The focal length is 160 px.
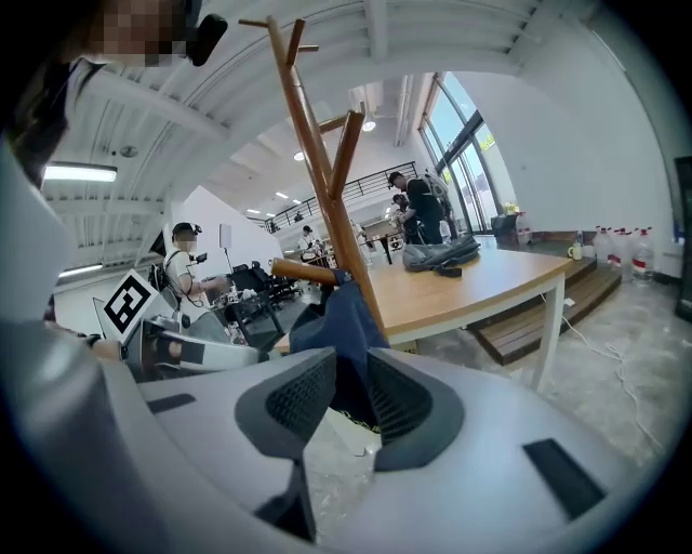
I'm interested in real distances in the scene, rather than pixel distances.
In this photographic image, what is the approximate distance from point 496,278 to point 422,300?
0.853 ft

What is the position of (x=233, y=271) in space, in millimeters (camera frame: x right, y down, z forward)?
(-2484, -24, 3121)

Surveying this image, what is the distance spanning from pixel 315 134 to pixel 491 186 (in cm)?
453.8

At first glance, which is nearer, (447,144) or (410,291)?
(410,291)

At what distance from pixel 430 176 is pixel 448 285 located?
7.102 ft

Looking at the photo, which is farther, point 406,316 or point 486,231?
point 486,231

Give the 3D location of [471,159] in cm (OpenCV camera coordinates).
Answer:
(308.9, -280.3, 300.0)

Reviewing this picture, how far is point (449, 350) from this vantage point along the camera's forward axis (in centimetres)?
116.6

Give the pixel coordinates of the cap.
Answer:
(343, 317)

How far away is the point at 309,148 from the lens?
0.594 ft

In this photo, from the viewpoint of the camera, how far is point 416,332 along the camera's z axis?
402 millimetres

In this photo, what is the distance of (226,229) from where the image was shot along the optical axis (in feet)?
7.98

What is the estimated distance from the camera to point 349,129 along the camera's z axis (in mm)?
127

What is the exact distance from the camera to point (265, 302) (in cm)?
172.7

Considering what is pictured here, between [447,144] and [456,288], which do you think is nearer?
[456,288]

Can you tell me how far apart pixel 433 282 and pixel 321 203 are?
558mm

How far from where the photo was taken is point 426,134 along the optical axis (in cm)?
441.7

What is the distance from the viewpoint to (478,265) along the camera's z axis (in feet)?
1.92
